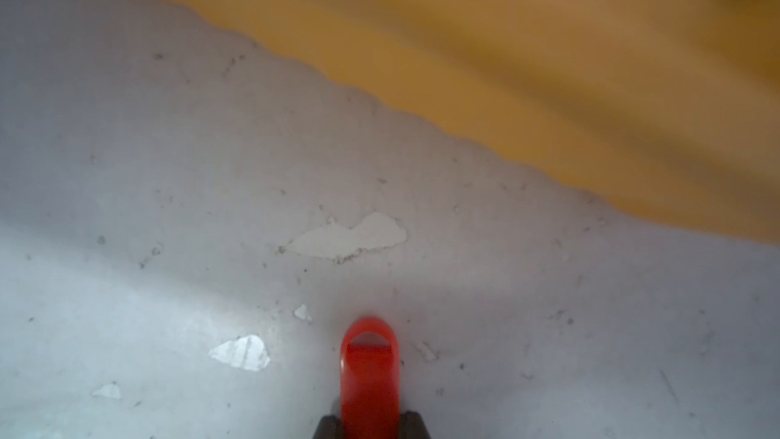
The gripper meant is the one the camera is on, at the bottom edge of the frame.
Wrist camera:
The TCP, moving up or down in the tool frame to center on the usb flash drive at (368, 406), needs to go 1.7 centimeters up.
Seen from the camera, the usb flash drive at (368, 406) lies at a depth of 8.4 centimeters.
